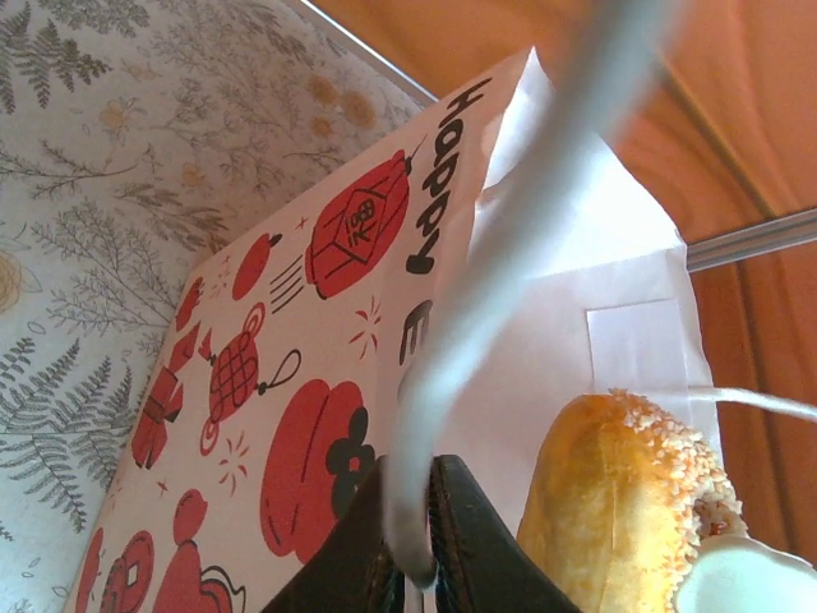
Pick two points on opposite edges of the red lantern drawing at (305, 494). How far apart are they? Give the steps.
Actual size ≈ 5.4 cm
Opposite edges: (281, 555), (350, 382)
Apparent size = √((350 − 281)² + (555 − 382)²) = 186 px
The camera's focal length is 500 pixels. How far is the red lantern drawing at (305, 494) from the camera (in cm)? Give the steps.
Depth = focal length × actual size / apparent size = 500 × 5.4 / 186 = 14.5 cm
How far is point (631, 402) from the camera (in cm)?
11.2
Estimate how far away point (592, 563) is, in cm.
9.9
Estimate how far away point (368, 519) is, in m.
0.066
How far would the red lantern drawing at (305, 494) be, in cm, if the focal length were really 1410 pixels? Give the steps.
Depth = focal length × actual size / apparent size = 1410 × 5.4 / 186 = 40.9 cm
